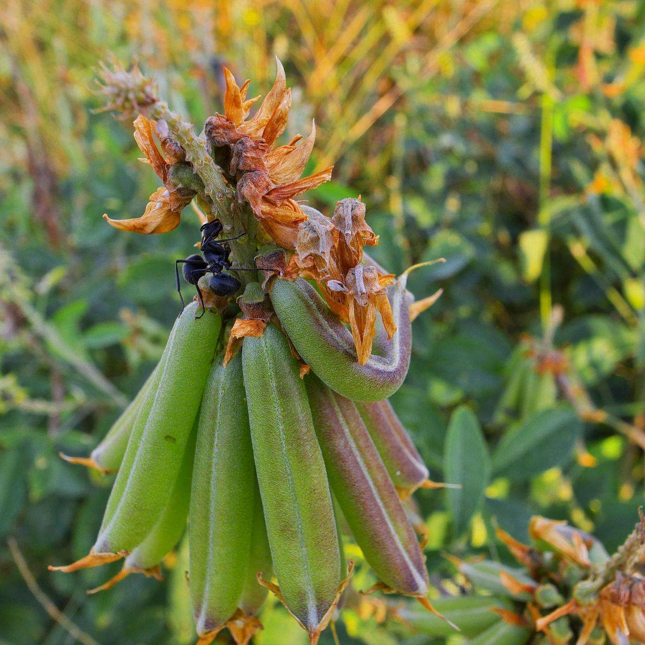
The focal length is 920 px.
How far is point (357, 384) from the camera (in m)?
0.11
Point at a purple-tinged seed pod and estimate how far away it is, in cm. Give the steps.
Position in the image: (367, 493)
Edges: (313, 374), (413, 595)
Size in the image = sqrt((413 - 313)^2 + (595 - 374)^2) = 243 px
Real size ≈ 3.2 cm
Depth = focal length * real size / size in the image = 920 * 3.2 / 243 = 12.1 cm
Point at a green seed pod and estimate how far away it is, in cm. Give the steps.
Position in the image: (291, 482)
Edges: (265, 329), (317, 636)
Size in the image = sqrt((317 - 265)^2 + (636 - 329)^2) = 311 px
Real size ≈ 3.9 cm
Depth = focal length * real size / size in the image = 920 * 3.9 / 311 = 11.5 cm
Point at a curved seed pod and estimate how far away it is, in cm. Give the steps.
Position in the image: (124, 469)
Edges: (86, 567), (174, 324)
Size in the image = sqrt((174 - 86)^2 + (567 - 324)^2) = 258 px
Real size ≈ 3.5 cm
Depth = focal length * real size / size in the image = 920 * 3.5 / 258 = 12.5 cm
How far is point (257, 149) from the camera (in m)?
0.11
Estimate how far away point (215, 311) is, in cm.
11.9
